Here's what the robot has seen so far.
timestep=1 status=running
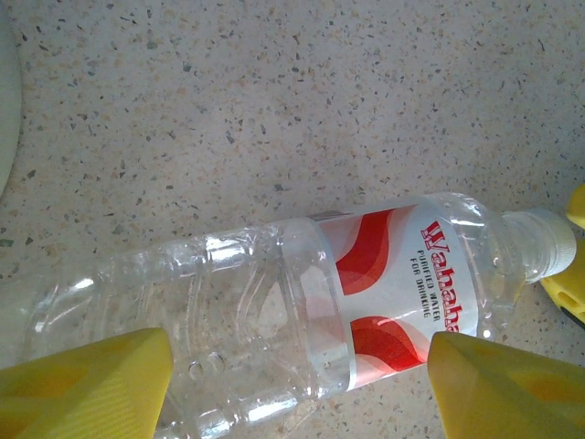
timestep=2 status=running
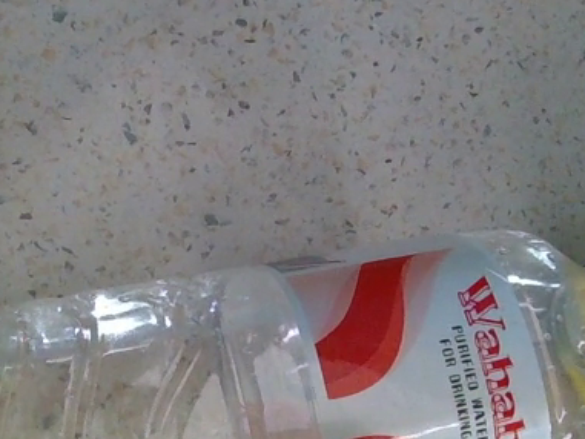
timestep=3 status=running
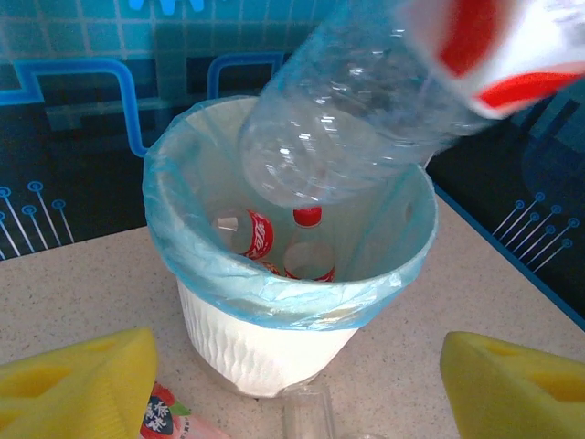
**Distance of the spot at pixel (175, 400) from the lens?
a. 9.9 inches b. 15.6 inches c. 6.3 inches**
b

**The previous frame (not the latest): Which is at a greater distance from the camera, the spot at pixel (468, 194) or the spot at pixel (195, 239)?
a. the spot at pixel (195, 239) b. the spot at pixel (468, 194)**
b

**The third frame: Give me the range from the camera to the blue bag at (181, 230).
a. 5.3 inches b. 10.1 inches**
b

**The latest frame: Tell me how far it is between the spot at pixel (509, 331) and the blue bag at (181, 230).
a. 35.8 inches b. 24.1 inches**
b

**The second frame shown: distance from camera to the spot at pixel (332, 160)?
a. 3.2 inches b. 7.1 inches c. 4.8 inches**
b

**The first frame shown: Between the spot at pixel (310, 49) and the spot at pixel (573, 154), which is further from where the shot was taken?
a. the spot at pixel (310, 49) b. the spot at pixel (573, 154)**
b

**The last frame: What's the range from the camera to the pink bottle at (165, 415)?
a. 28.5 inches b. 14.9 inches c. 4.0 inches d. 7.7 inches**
b

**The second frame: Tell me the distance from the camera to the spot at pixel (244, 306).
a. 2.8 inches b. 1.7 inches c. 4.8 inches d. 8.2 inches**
c

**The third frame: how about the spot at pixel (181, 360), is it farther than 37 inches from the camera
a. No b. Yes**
a

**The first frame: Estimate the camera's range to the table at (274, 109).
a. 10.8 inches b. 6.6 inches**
b

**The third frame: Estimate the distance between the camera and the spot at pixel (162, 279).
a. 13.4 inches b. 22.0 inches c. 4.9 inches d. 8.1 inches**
b

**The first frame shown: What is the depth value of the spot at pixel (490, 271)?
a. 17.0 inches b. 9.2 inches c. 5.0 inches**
c

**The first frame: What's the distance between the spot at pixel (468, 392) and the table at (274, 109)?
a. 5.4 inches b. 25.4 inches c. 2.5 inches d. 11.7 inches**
a

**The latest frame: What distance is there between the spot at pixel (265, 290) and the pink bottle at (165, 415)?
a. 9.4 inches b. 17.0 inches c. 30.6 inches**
a

